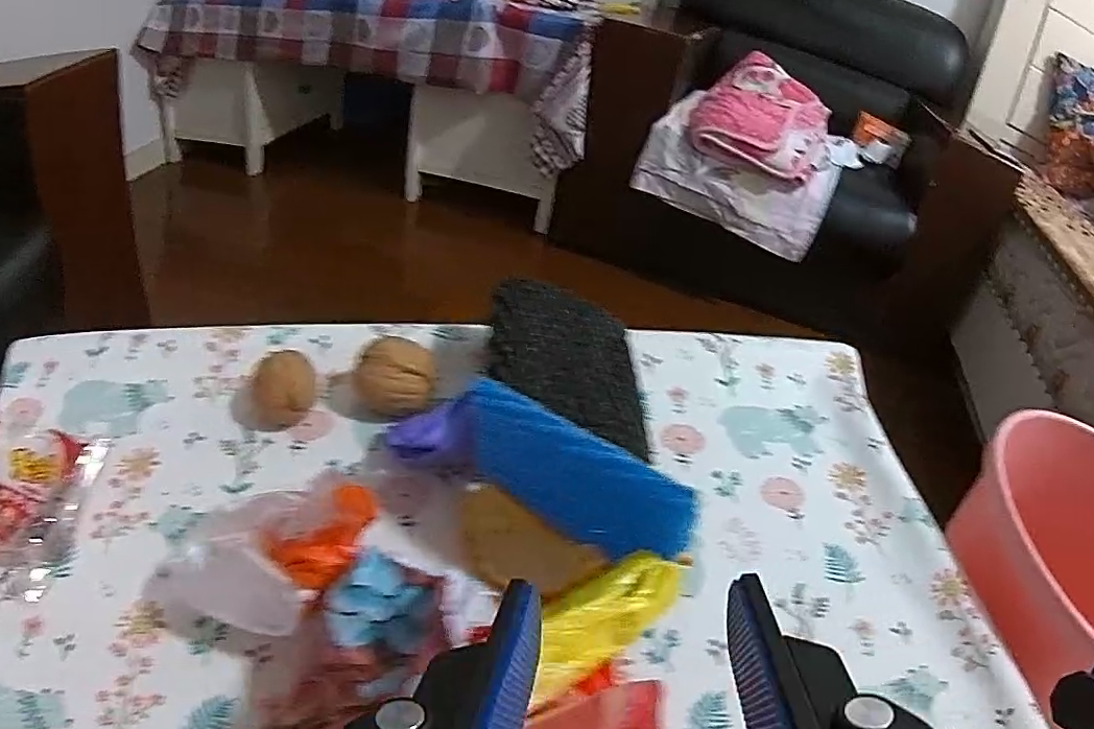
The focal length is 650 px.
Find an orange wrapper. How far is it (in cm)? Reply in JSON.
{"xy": [327, 536], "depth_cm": 18.6}
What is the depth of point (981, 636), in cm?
26.3
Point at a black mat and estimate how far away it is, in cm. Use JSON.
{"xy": [565, 363], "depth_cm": 28.5}
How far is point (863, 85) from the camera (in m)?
1.412
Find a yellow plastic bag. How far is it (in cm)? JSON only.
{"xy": [618, 610], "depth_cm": 19.3}
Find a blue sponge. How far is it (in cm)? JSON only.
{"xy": [581, 474], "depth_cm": 21.9}
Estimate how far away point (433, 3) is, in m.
1.101
